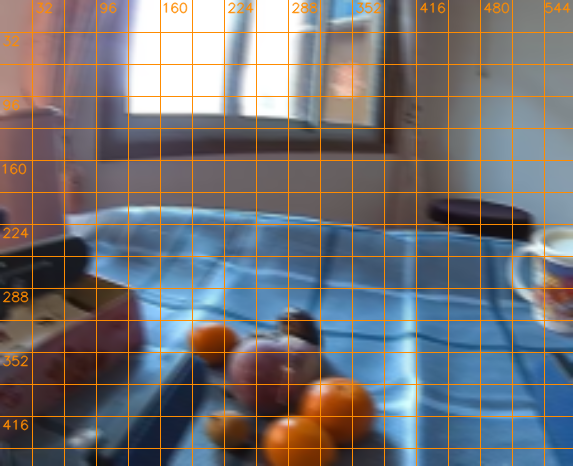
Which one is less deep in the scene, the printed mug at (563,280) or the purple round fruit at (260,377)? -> purple round fruit
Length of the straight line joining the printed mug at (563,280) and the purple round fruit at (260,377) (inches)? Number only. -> 12.0
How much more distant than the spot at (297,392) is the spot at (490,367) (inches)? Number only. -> 2.2
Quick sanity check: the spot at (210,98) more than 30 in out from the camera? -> Yes.
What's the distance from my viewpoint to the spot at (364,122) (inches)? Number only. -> 92.7
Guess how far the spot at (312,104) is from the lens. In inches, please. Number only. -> 77.2
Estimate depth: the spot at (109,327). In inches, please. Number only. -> 11.6
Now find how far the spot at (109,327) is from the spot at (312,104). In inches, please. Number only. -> 72.6
